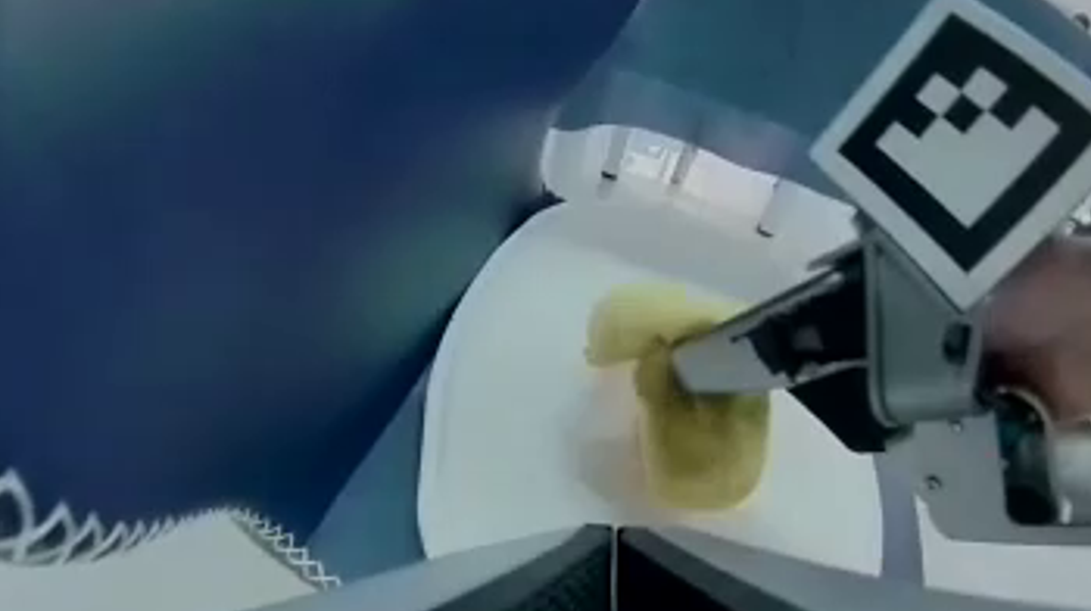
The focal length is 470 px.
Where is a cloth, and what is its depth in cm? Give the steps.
Location: (690, 437)
Opposite edges: (641, 284), (727, 505)
Size in pixels = sqrt((727 - 641)^2 + (505 - 284)^2) = 237 px
Real size: about 11.8 cm
Distance = focal length * real size / size in pixels = 470 * 11.8 / 237 = 23.4 cm
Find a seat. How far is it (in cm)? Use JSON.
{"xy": [519, 447], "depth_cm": 25.1}
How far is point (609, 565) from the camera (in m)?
0.10
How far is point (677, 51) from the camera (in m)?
0.46
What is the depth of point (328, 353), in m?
0.19
